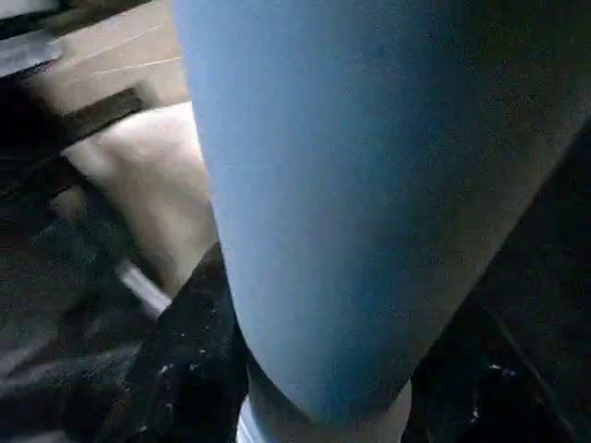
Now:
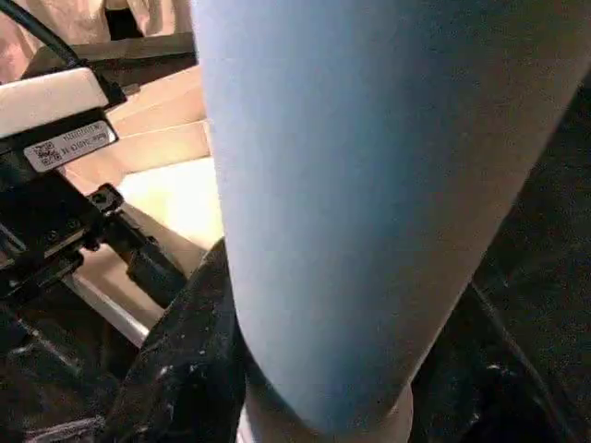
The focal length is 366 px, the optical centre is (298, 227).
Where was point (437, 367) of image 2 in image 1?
on the gripper
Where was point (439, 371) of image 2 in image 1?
on the gripper
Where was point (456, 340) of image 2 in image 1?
on the gripper
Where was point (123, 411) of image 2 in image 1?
on the gripper
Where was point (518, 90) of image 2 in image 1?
on the gripper
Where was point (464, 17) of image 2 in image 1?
on the gripper
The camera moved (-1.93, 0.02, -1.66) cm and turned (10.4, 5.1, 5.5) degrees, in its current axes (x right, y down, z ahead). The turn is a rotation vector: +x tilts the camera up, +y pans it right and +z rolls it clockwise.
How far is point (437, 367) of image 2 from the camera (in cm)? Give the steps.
Same point in image 1: it moves with the camera, so can't triangulate
Estimated depth ≈ 7.5 cm
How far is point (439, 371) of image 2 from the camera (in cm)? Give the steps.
Same point in image 1: it moves with the camera, so can't triangulate
Estimated depth ≈ 7.4 cm
